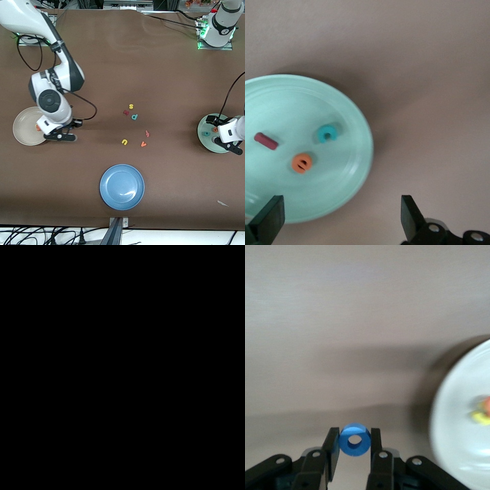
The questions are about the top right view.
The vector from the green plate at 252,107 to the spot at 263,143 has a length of 4.4 cm.
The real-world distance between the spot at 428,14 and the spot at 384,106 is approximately 12.1 cm.
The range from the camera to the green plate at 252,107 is 21.2 cm.
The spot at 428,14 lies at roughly 23.9 cm from the camera.
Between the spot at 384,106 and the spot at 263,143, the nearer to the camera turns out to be the spot at 263,143.
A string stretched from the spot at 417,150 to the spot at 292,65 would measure 21.2 cm.
